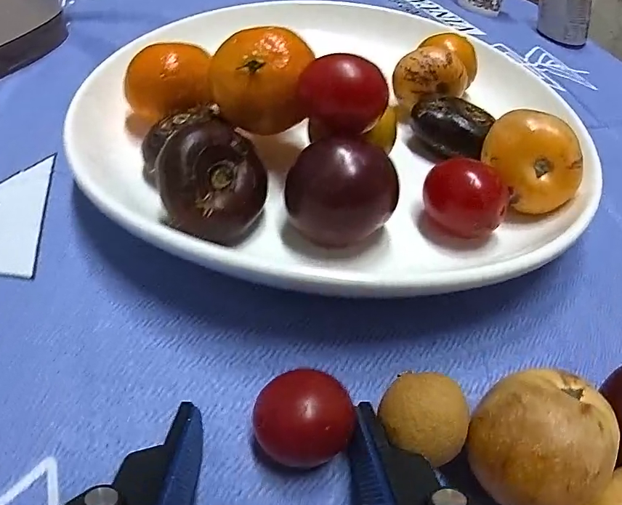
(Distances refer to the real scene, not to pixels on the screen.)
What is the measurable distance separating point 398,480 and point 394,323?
0.075 metres

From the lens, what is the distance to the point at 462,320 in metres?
0.155

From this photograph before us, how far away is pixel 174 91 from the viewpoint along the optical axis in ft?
0.609

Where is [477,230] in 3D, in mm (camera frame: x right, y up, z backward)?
(62, 9, -158)

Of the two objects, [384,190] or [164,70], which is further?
[164,70]

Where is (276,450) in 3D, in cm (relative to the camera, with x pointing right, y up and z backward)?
(-0.8, -4.9, -10.4)

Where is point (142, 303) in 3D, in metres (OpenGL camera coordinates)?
(-0.060, -0.017, -0.151)

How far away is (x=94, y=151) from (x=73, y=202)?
31 millimetres

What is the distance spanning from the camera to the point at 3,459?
4.11 inches

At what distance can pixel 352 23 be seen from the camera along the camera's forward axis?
0.952 feet

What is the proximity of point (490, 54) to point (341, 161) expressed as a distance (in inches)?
7.40

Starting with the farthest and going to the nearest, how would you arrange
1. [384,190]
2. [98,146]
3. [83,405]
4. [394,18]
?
[394,18]
[98,146]
[384,190]
[83,405]

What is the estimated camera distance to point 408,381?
4.37 inches

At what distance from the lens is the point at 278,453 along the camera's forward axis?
104 millimetres

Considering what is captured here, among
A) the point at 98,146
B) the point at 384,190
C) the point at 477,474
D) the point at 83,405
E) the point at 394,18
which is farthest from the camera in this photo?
the point at 394,18

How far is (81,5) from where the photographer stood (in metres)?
0.418

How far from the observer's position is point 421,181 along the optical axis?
0.198 meters

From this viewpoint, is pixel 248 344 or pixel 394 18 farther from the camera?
pixel 394 18

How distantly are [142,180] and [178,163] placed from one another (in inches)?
1.95

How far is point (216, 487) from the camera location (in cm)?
10.9

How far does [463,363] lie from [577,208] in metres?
0.081

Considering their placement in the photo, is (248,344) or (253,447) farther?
(248,344)

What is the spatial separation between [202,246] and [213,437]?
55 mm
